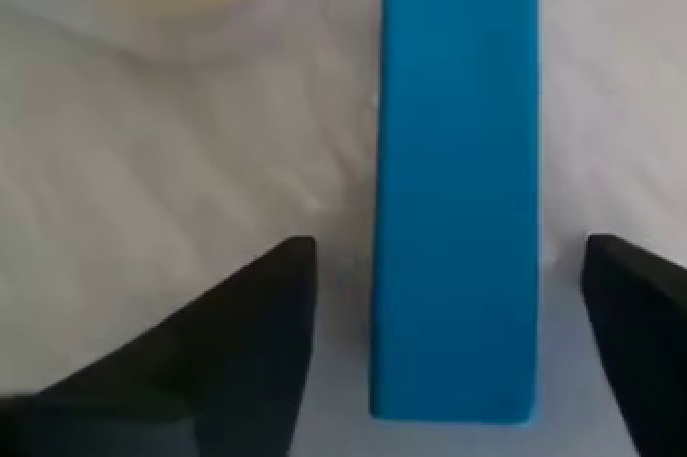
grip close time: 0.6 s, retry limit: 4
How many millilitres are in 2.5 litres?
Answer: 2500 millilitres
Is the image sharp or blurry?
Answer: Somewhat blurry
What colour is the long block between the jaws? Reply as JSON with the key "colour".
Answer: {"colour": "blue"}
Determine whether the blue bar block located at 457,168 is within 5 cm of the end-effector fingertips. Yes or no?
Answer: yes
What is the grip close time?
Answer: The grip close time is 0.6 s.
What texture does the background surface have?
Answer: Wrinkled, like cloth
